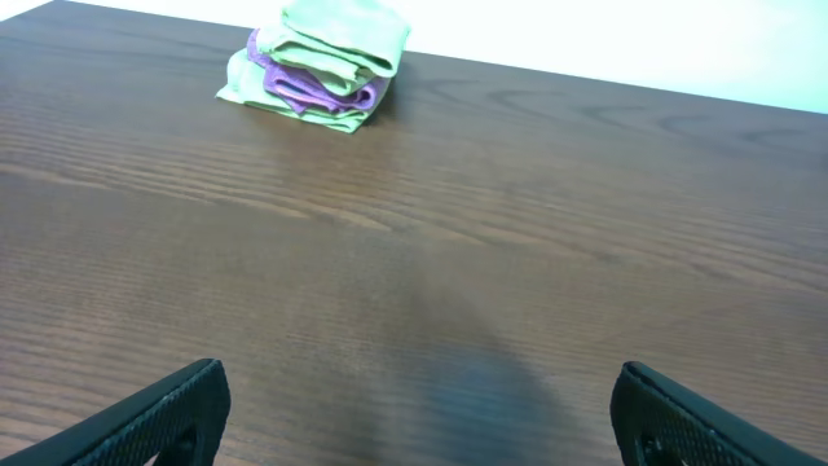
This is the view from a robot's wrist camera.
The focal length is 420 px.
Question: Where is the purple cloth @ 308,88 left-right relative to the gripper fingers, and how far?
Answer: Compared with the fingertips, the purple cloth @ 308,88 sits off to the side by 0.099 metres left.

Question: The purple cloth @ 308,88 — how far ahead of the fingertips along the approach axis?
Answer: The approach depth from the fingertips to the purple cloth @ 308,88 is about 0.335 metres.

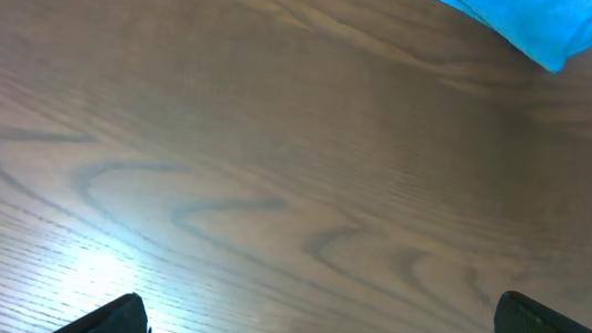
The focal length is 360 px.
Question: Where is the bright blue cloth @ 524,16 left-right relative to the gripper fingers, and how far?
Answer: Compared with the fingertips, the bright blue cloth @ 524,16 sits off to the side by 0.208 metres right.

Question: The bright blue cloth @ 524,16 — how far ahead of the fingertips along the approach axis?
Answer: The approach depth from the fingertips to the bright blue cloth @ 524,16 is about 0.329 metres.

